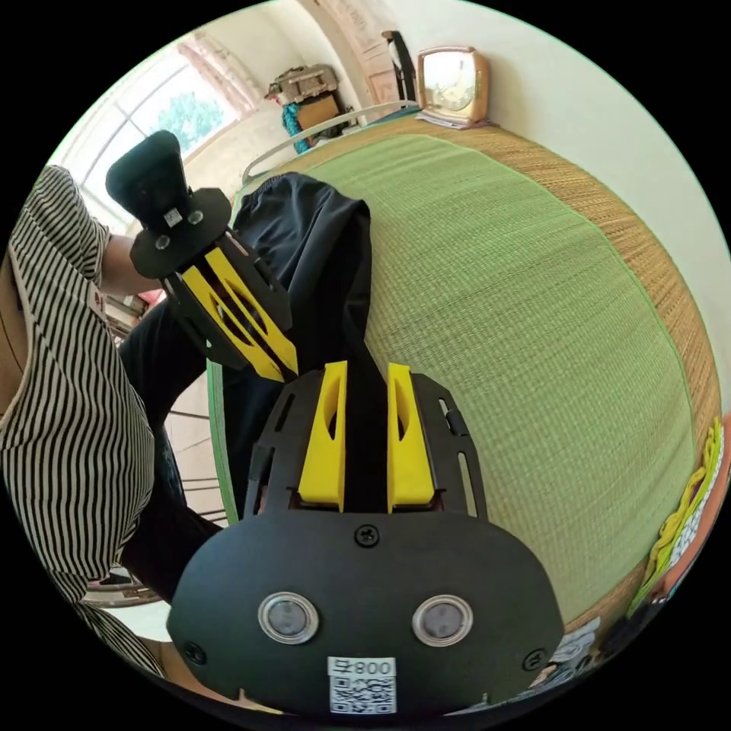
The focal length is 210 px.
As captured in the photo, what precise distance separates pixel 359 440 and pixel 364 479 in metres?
0.043

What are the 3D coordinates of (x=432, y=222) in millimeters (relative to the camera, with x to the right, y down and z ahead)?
(103, -249, 301)

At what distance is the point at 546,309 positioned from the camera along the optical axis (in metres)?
0.211

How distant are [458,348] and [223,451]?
37.8cm

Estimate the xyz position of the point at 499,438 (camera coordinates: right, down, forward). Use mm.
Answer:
(132, 68, 193)

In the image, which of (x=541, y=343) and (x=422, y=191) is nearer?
(x=541, y=343)

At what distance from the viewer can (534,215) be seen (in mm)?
247

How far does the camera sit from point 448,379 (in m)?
0.227

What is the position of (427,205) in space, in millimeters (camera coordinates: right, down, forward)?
(102, -302, 316)

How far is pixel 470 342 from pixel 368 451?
167 millimetres

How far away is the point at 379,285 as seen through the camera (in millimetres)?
289

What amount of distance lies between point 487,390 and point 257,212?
0.655 m

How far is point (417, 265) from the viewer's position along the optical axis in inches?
11.12

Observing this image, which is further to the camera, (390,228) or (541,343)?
(390,228)

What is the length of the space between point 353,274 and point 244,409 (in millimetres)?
253

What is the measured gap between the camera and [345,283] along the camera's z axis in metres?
0.291

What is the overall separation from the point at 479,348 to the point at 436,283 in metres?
0.105

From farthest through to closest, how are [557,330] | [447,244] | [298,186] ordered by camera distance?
[298,186] > [447,244] > [557,330]

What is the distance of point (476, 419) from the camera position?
0.675ft

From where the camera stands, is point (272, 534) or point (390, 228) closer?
point (272, 534)

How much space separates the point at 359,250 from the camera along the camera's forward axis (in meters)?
0.301

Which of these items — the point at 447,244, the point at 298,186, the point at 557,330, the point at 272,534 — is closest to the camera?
the point at 272,534

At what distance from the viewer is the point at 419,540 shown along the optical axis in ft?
0.146
